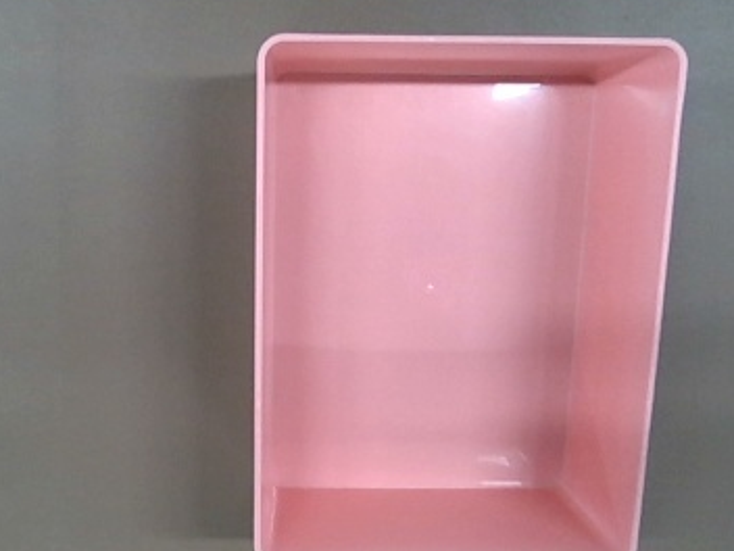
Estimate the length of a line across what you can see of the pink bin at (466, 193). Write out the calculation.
True size ≈ 25.7 cm
Edge pixels: (256, 300), (658, 305)
Apparent size = √((658 - 256)² + (305 - 300)²) = 402 px
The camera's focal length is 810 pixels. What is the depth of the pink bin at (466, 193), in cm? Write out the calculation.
Distance from the camera = focal length × true size / apparent size = 810 × 25.7 / 402 = 51.8 cm
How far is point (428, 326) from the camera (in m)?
0.577
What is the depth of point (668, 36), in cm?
53.7
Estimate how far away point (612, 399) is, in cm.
52.4
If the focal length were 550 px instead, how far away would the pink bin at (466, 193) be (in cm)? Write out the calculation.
Distance from the camera = focal length × true size / apparent size = 550 × 25.7 / 402 = 35.2 cm
